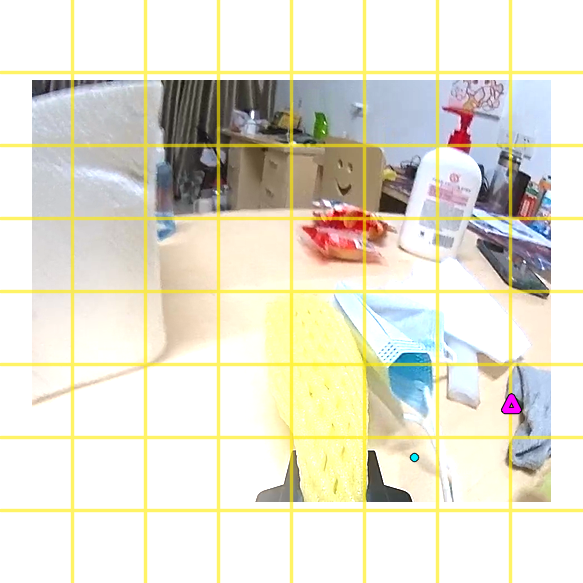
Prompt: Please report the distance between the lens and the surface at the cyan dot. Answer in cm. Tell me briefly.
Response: I'd say 15.1cm.

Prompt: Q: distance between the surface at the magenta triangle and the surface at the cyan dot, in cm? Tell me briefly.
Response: They're about 10.1cm apart.

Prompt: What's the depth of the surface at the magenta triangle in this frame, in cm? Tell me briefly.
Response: Roughly 19.4cm.

